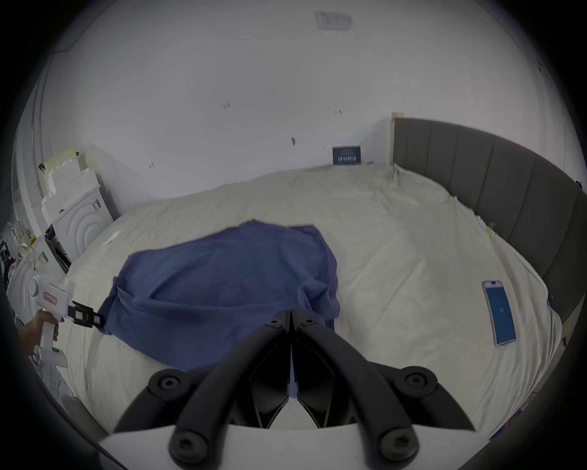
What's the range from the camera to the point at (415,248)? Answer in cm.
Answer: About 32.9cm.
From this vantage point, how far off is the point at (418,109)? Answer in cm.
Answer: Roughly 72.7cm.
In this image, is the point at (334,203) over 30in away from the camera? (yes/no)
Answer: No
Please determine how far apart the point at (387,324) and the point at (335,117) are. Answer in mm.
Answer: Estimated: 993mm.
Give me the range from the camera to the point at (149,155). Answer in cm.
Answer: The point at (149,155) sits about 82.5cm away.
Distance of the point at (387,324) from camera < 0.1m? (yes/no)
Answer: No
